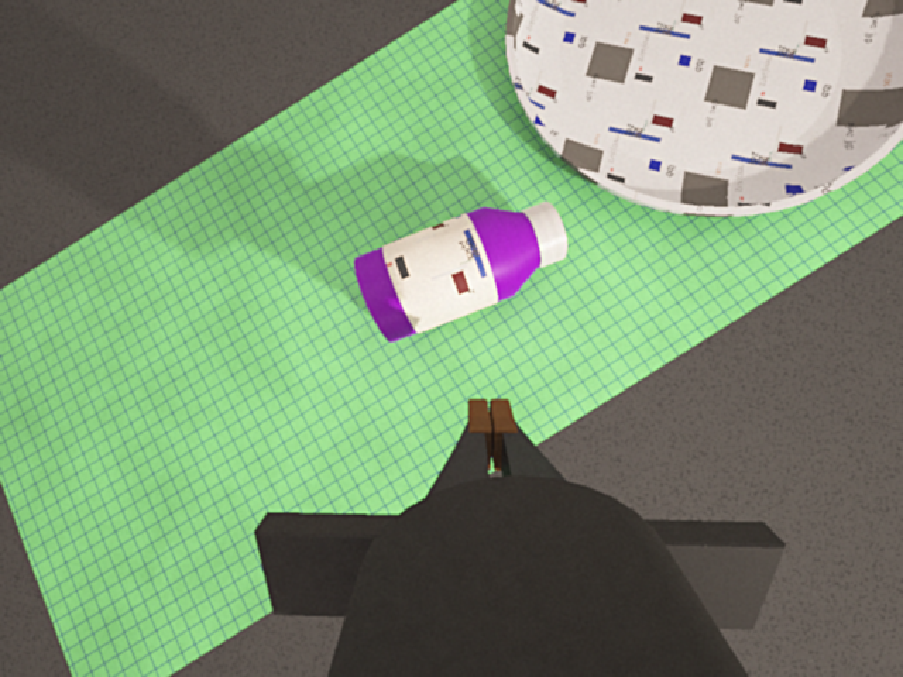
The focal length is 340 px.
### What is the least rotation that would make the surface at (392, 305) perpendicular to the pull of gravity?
31 deg

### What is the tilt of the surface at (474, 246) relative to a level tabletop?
3 deg

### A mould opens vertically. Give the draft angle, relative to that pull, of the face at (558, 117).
75 deg

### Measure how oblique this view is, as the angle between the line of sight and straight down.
9 deg

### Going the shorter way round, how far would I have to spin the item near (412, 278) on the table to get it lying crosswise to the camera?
21 deg

